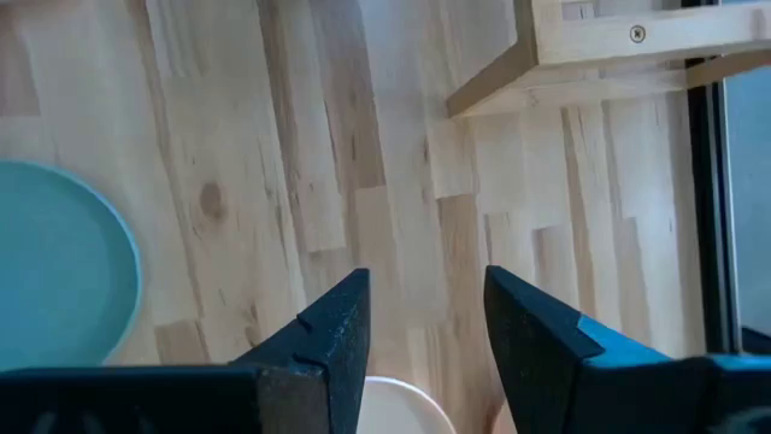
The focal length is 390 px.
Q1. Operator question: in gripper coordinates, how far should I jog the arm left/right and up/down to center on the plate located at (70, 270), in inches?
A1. left 11.1 inches; down 3.9 inches

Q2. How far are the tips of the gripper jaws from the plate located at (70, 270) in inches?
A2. 13.9 inches

